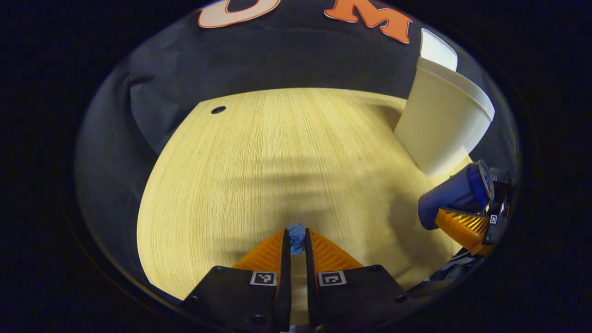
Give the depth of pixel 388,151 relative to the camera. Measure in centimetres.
~29 centimetres
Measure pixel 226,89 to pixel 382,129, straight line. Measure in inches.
~21 inches
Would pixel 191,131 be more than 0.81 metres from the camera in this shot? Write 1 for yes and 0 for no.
0
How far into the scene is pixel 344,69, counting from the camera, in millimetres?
~383 millimetres
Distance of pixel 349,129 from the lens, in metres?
~0.33 metres
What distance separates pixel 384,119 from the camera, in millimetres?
~373 millimetres
